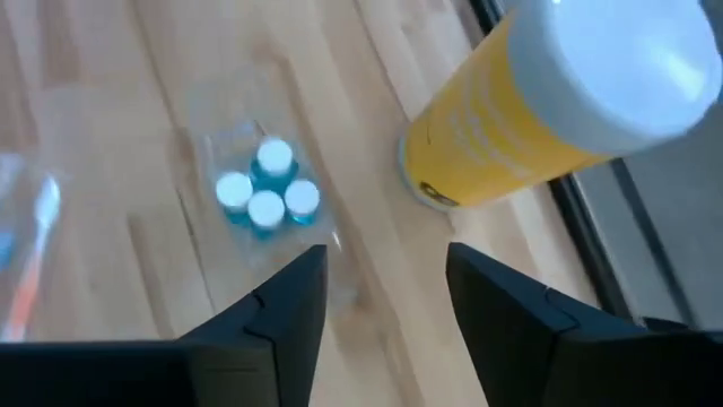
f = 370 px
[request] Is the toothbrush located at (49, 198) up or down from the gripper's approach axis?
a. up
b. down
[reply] b.
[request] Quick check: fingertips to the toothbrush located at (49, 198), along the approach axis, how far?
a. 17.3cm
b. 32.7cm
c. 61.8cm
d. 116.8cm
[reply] a.
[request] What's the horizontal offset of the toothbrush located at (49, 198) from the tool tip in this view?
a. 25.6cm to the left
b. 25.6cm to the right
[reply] a.
